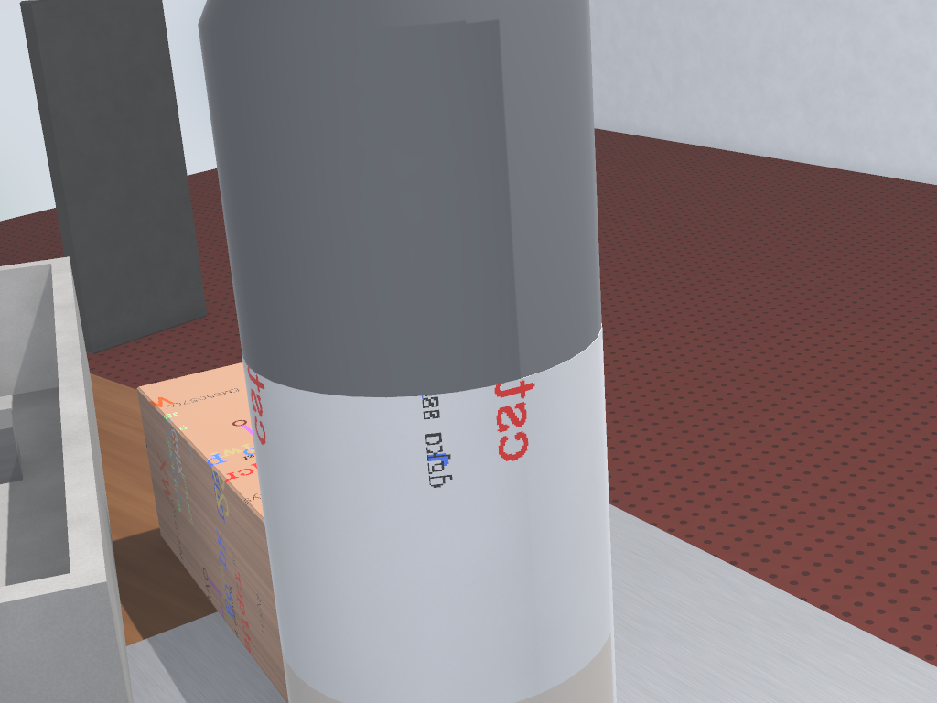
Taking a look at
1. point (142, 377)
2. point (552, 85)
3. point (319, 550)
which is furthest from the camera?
point (142, 377)

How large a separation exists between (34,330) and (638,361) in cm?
235.9

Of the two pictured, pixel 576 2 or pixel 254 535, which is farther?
pixel 254 535

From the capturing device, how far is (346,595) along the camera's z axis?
307mm

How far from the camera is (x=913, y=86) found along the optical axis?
4.36m

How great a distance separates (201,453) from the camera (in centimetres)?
48.1

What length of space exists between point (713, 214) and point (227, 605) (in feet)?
12.67

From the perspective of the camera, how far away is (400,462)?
291 millimetres

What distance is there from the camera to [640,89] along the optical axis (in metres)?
5.47

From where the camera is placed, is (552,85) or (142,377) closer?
(552,85)

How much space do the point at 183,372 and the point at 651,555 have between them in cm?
273.8

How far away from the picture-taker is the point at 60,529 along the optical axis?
0.58 m

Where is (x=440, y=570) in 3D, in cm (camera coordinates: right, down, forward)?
(-0.6, 4.9, 29.9)

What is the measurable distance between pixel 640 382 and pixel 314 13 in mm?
2664

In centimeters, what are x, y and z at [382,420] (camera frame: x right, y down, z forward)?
(-1.9, 1.5, 28.8)

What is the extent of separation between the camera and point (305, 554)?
311 mm

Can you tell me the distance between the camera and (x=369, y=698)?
0.32 metres

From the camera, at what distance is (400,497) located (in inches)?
11.56

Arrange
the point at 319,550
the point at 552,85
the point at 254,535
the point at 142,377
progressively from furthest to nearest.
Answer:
the point at 142,377 > the point at 254,535 > the point at 319,550 > the point at 552,85

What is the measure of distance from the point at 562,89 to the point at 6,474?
441mm

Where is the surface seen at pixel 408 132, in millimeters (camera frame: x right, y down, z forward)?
(-12, -44, 266)

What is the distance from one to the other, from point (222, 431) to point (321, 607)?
0.20 metres

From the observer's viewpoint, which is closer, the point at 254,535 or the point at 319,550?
the point at 319,550
